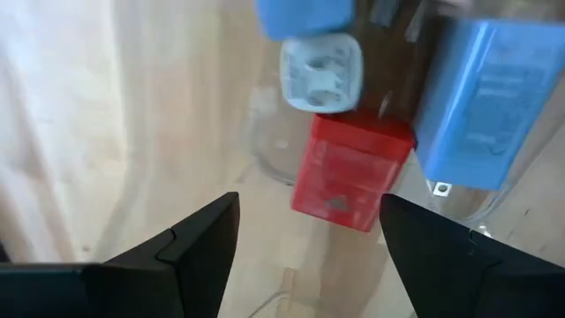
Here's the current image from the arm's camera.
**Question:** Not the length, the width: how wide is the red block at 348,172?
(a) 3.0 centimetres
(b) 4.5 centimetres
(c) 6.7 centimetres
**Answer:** b

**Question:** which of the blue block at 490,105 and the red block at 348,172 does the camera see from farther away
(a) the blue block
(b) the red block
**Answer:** b

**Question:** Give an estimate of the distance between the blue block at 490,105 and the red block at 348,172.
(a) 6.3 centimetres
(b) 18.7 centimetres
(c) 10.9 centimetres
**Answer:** a

